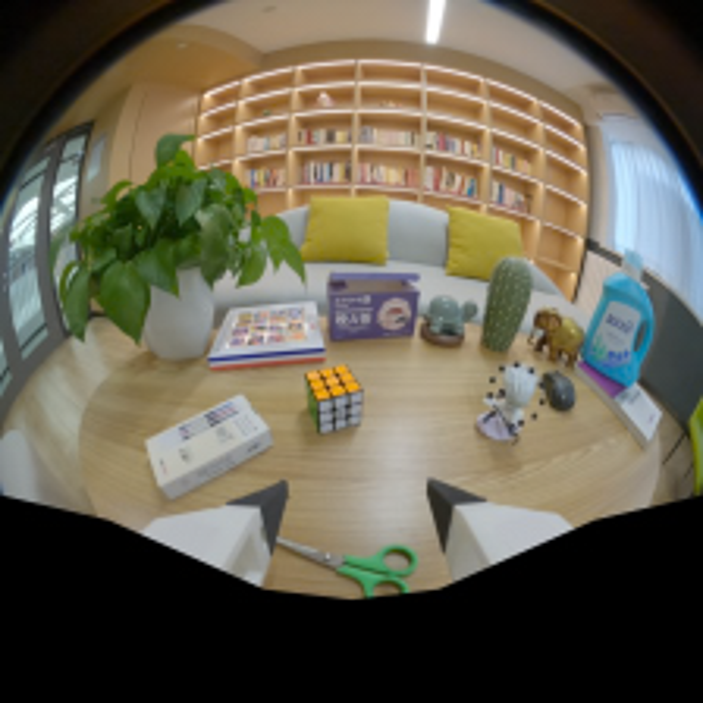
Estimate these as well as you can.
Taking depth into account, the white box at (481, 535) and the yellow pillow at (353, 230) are 122.8cm apart.
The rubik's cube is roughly 5.7cm across.
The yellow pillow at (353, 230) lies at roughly 113.4cm from the camera.
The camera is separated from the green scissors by 16.7cm.
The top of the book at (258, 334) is 2.9cm above the work surface.
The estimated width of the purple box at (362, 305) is 15.1cm.
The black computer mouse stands 3.1cm high.
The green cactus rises 16.7cm from the work surface.
